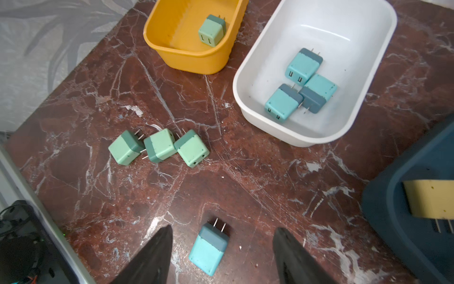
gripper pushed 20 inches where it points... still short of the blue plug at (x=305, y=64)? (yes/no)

no

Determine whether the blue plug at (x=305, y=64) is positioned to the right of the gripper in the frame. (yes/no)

yes

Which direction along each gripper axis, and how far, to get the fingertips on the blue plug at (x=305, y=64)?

right 5.3 inches, up 3.1 inches and forward 9.0 inches

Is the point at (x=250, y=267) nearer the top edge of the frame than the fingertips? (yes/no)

no

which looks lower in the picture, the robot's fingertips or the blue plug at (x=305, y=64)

the robot's fingertips

